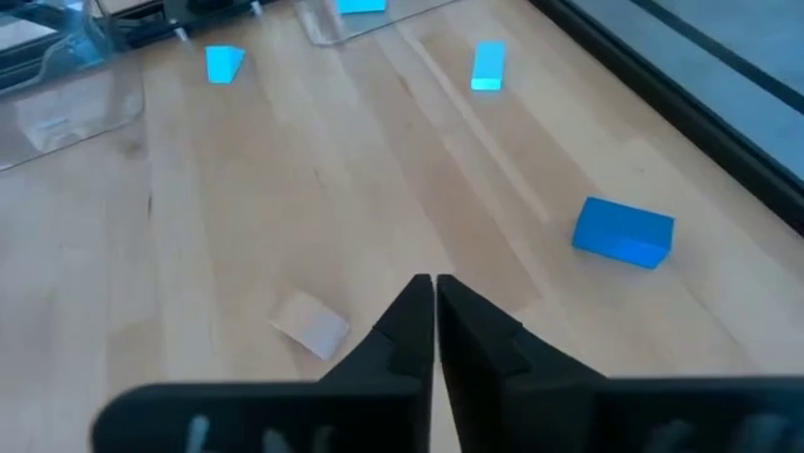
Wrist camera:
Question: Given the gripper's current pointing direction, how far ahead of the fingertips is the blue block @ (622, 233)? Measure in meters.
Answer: It's 0.179 m.

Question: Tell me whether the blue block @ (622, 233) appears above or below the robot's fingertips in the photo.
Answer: The blue block @ (622, 233) appears above the robot's fingertips in the photo.

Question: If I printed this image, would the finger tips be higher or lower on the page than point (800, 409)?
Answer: In the image, the finger tips appear higher than point (800, 409).

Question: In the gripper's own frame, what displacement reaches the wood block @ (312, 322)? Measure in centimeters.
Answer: The gripper should go 7.5 cm to the left, 11.4 cm down and 15.6 cm forward.

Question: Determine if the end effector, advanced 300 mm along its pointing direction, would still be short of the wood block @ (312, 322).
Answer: No.

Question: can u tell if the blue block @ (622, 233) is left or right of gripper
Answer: The answer is right.

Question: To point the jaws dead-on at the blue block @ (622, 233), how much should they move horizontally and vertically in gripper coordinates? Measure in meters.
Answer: To center the blue block @ (622, 233) on the tool axis, the gripper moves 0.150 m to the right and 0.053 m down.

